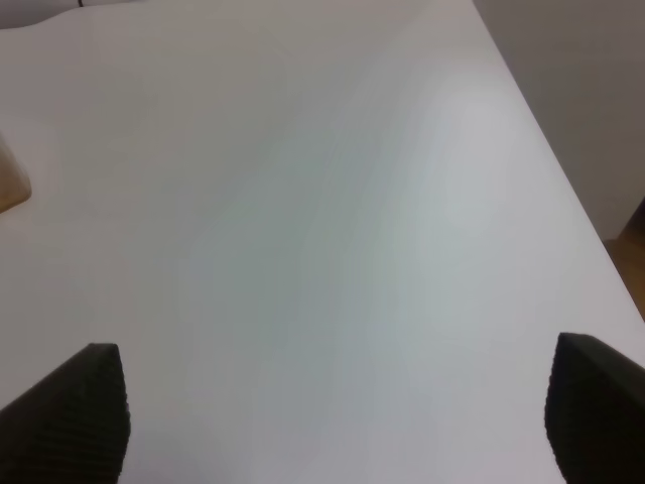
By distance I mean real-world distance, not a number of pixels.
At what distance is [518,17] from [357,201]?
0.458 meters

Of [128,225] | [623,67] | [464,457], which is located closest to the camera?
[464,457]

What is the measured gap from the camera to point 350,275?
40.3 centimetres

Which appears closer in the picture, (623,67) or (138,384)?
(138,384)

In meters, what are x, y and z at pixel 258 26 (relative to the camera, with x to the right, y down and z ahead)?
(-0.060, -0.211, 0.588)

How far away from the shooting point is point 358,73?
0.544 metres

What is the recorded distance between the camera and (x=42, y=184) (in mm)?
454

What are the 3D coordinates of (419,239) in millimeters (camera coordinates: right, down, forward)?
(69, -5, 423)

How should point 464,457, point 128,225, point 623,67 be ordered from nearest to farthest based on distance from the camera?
point 464,457 < point 128,225 < point 623,67

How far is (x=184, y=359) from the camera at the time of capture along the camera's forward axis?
364 millimetres

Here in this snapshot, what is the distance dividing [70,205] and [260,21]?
0.893ft

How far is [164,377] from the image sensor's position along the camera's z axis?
0.356 metres

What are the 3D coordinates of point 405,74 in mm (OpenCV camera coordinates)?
(76, -153, 544)

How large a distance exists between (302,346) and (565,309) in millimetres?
169

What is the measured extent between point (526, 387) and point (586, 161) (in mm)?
763

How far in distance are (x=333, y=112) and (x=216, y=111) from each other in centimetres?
9.8

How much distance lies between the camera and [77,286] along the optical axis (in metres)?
0.396

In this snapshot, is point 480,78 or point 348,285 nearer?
point 348,285

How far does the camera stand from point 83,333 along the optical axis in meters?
0.375

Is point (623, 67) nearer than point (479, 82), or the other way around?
point (479, 82)

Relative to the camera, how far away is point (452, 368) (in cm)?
36.1

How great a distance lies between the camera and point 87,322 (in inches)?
14.96

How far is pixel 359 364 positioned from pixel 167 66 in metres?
0.337
